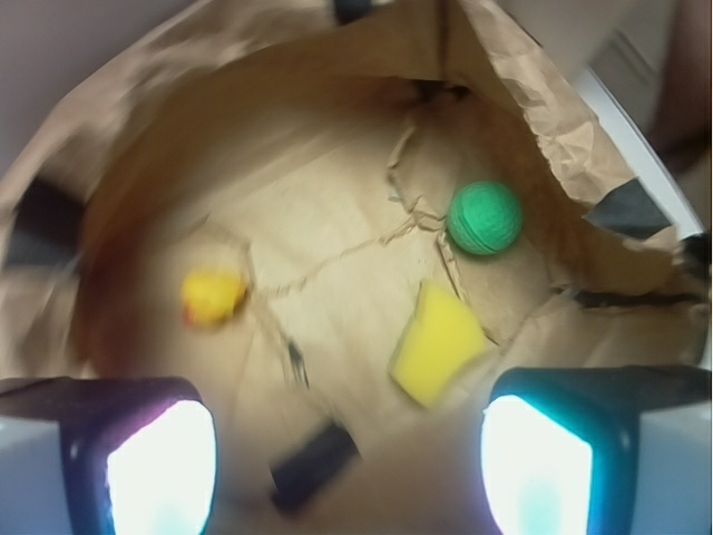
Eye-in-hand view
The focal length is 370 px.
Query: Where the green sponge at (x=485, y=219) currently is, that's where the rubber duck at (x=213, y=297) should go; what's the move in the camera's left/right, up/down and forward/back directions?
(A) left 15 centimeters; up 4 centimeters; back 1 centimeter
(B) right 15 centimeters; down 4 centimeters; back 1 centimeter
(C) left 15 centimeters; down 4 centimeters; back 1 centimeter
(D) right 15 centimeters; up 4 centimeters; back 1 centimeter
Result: (D) right 15 centimeters; up 4 centimeters; back 1 centimeter
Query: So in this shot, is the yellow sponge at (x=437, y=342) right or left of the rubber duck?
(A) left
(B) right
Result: (B) right
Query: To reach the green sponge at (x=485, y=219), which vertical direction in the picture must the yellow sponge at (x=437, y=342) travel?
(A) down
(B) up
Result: (B) up
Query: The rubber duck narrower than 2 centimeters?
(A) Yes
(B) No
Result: (B) No
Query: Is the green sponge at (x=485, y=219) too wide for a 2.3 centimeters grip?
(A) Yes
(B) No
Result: (A) Yes
